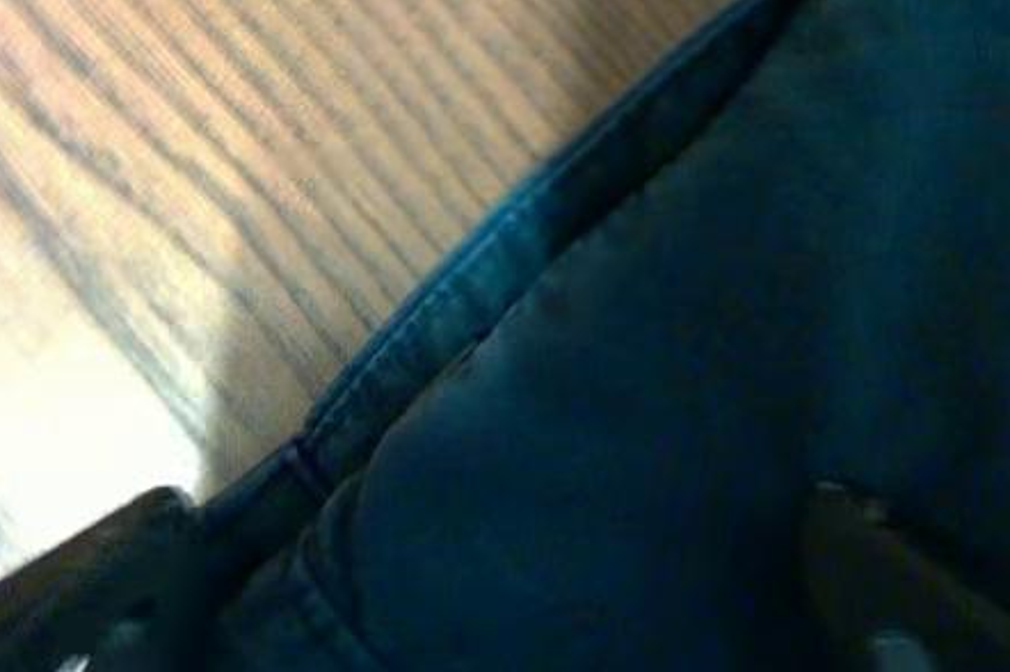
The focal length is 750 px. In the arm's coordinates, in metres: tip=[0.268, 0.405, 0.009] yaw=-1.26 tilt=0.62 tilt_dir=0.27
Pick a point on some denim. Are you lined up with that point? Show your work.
Denim: pixel (855, 270)
Where the gripper would land if it went straight down: (497, 519)
Error right in the image ≈ 0.052 m
Error up in the image ≈ 0.034 m
Image right, in the arm's axes = (cos(yaw), sin(yaw)) = (cos(-1.26), sin(-1.26)) = (0.306, -0.952)
Image up, in the arm's axes = (-sin(yaw), cos(yaw)) = (0.952, 0.306)
Move = error right * image right + error up * image up = 0.052 * (0.306, -0.952) + 0.034 * (0.952, 0.306) = (0.048, -0.039) m
Goal = tip + move = (0.268, 0.405) + (0.048, -0.039) = (0.316, 0.366) m
Length of the move = sqrt(0.048^2 + (-0.039)^2) = 0.062 m
Lined up (within 0.02 m)? 0.062 >= 0.02, so no
